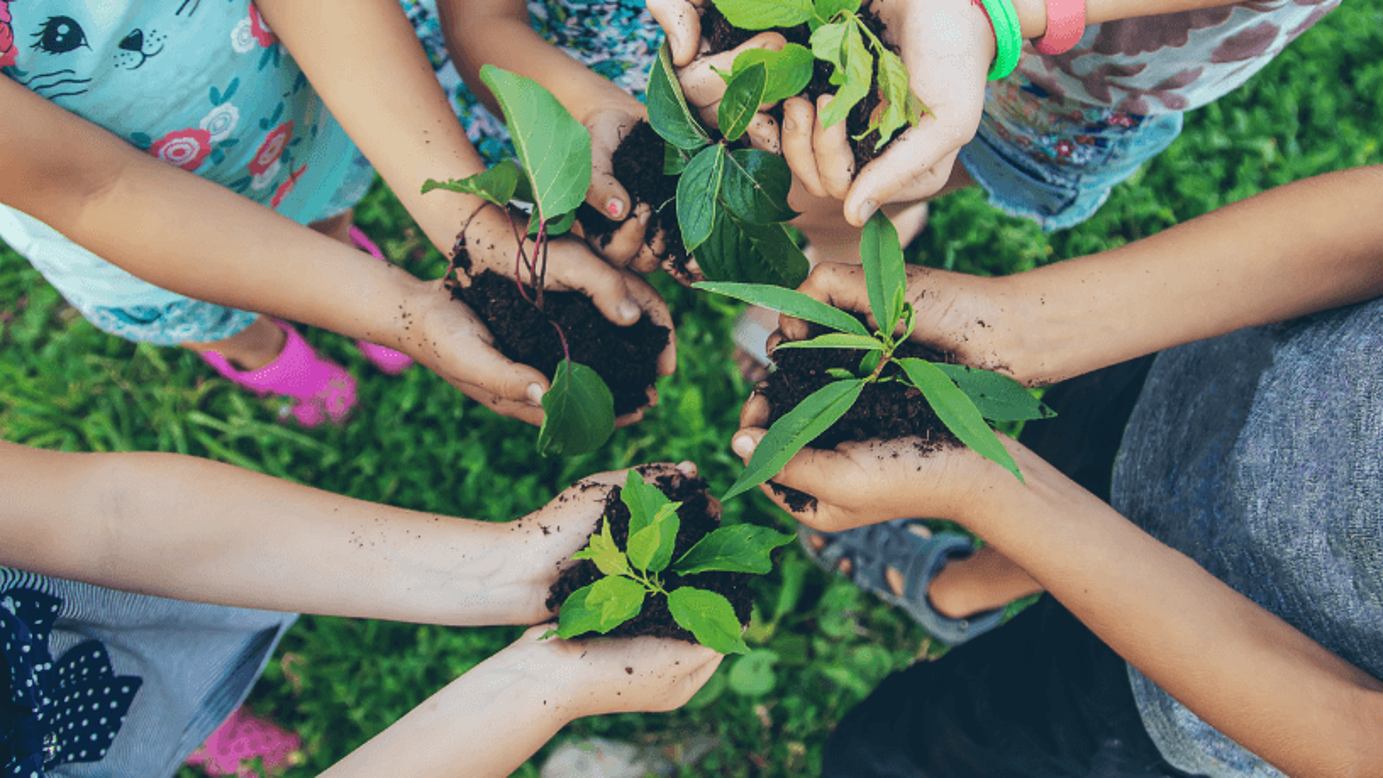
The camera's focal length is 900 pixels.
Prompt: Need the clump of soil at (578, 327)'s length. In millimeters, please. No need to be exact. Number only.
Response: 100

